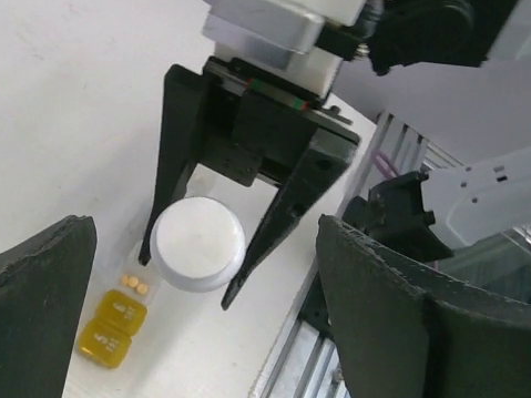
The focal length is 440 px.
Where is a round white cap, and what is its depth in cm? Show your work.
Pixel: (196, 244)
Edges: (150, 245), (245, 245)
Apparent size = 245 - 150 = 95 px
True size ≈ 4.6 cm
Distance from the camera = focal length × true size / apparent size = 440 × 4.6 / 95 = 21.3 cm
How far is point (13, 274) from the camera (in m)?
0.09
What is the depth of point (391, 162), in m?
0.65
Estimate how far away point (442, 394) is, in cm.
6.7
